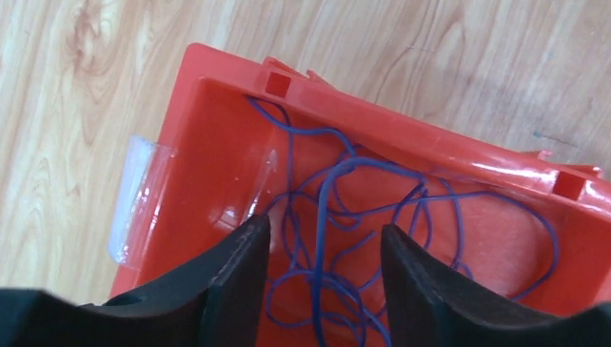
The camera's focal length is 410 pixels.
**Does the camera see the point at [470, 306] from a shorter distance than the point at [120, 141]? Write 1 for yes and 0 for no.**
1

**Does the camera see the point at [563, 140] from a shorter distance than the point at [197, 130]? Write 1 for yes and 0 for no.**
0

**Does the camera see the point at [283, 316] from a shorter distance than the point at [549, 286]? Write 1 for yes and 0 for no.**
0

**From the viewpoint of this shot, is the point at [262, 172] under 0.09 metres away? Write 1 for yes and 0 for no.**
0

